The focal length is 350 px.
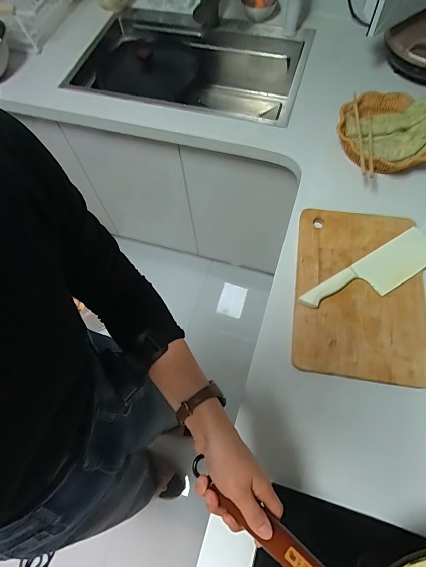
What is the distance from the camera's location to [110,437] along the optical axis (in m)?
0.495

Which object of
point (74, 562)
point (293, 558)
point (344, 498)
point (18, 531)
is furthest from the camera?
point (74, 562)

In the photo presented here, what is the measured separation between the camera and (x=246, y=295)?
5.810 feet

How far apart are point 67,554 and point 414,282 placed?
6.708 ft

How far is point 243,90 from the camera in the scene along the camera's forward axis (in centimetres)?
127.4

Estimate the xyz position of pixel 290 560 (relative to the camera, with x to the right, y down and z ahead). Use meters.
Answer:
(0.083, 0.298, 0.377)

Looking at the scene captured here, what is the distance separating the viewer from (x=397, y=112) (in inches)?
34.32

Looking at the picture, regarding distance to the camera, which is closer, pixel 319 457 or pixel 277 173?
pixel 319 457

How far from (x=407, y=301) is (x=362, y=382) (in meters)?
0.191

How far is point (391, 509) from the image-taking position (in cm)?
54.1

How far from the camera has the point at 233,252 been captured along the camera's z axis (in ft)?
5.084

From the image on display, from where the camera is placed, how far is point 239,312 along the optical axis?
1767 mm

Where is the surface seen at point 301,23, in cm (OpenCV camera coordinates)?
(26.7, -78.8, 104.2)

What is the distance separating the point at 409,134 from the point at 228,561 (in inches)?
37.45

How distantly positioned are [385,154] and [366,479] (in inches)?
27.62

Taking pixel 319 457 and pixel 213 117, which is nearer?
pixel 319 457

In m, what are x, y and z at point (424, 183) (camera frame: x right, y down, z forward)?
(0.618, -0.292, 1.010)

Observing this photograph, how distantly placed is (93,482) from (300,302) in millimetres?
449

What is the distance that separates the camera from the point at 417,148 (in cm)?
80.6

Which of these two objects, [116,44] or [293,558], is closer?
[293,558]

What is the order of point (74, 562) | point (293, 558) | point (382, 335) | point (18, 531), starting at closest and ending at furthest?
point (293, 558), point (18, 531), point (382, 335), point (74, 562)

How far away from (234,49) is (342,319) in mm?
1073

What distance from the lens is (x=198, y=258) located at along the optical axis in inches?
72.56
